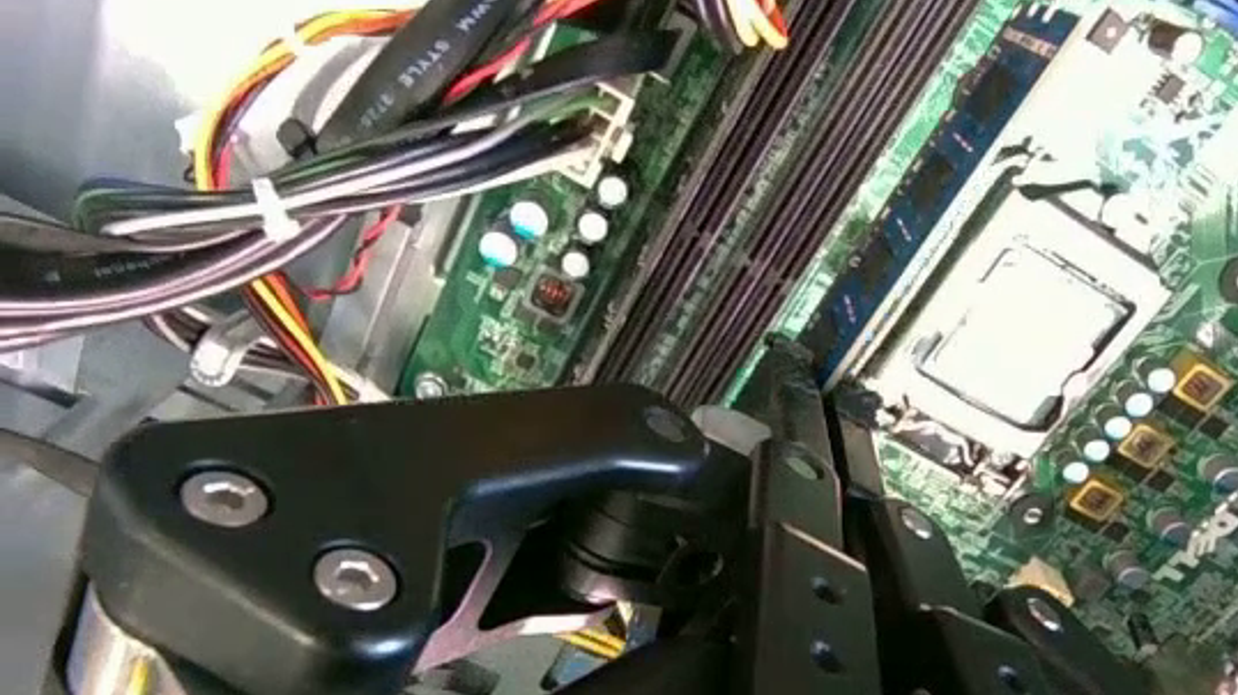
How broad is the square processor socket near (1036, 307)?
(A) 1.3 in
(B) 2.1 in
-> (B)
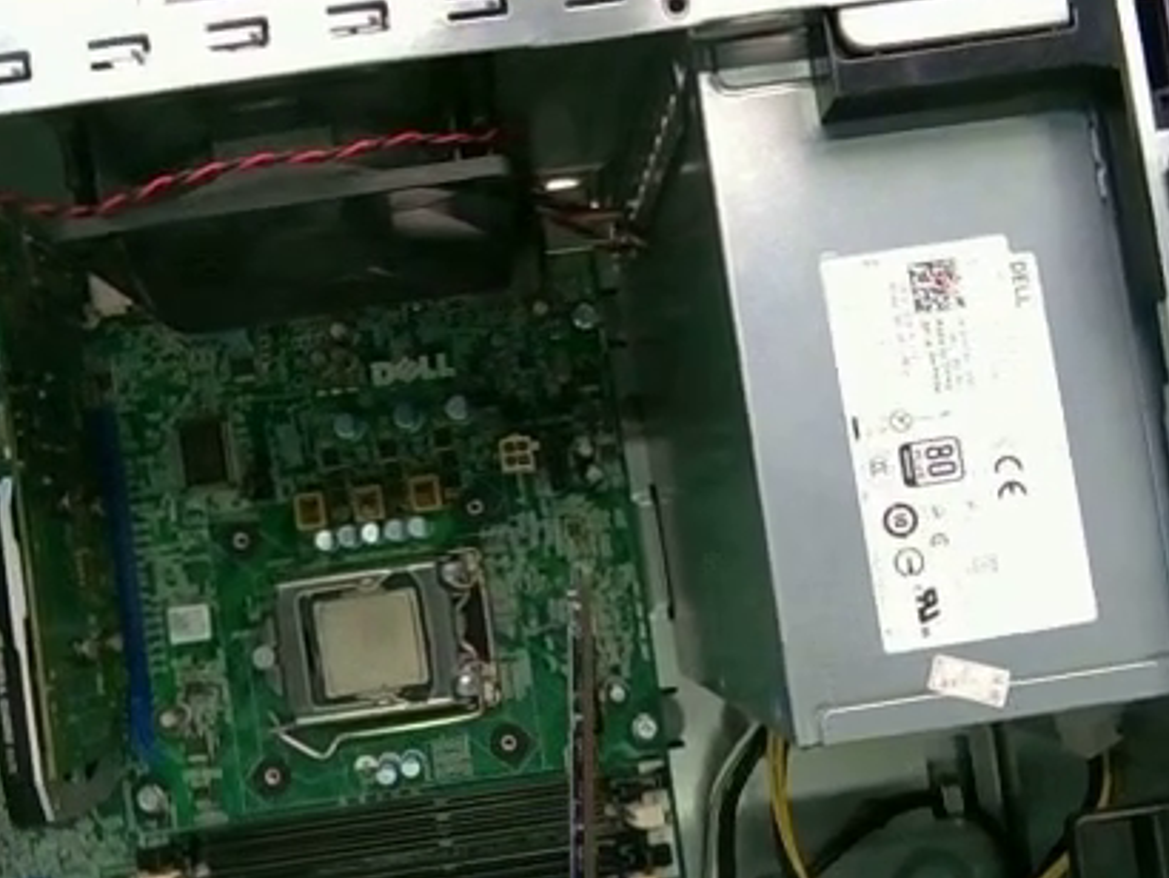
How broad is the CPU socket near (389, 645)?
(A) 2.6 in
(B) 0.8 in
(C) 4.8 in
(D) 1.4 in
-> (A)
